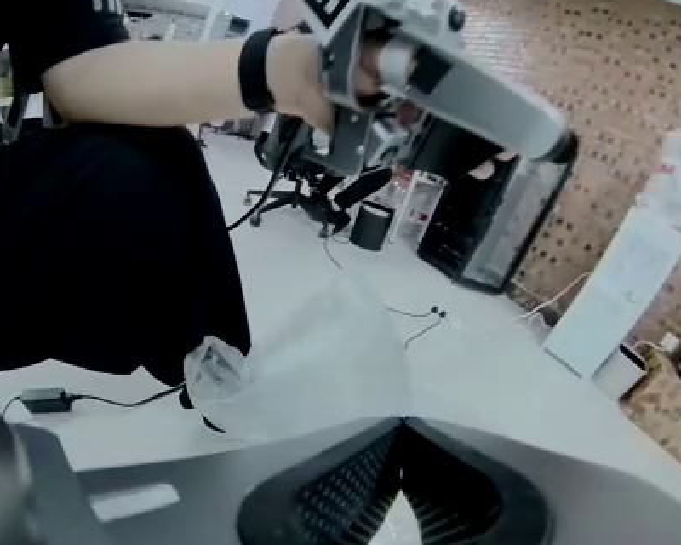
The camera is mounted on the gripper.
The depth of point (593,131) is 0.986 m.
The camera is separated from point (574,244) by 1.164 m.
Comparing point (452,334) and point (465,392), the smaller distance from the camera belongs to point (465,392).
